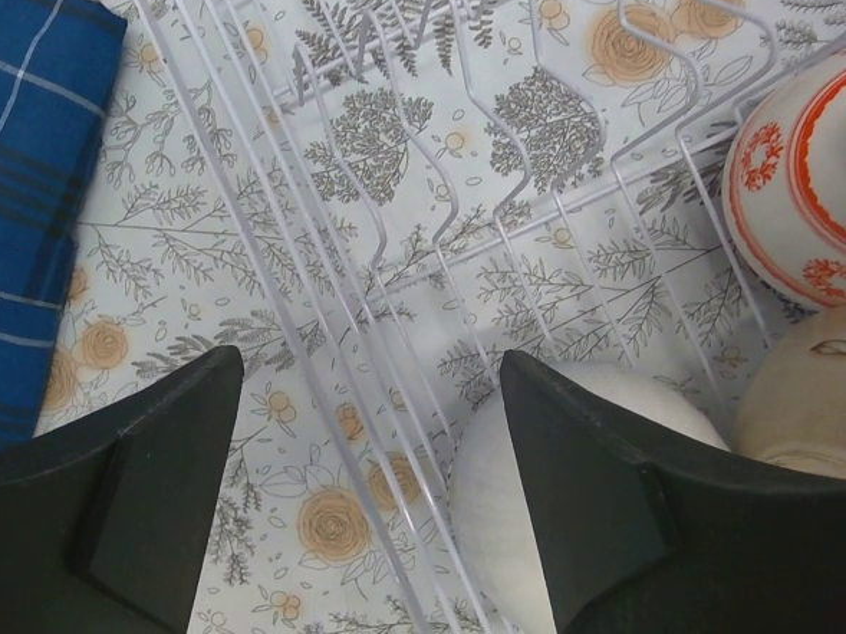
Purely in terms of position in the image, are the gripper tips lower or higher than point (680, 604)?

higher

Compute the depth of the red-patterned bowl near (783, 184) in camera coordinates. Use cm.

20.9

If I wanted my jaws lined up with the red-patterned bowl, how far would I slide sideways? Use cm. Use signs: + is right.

+15.4

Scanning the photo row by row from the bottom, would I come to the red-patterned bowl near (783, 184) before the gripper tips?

no

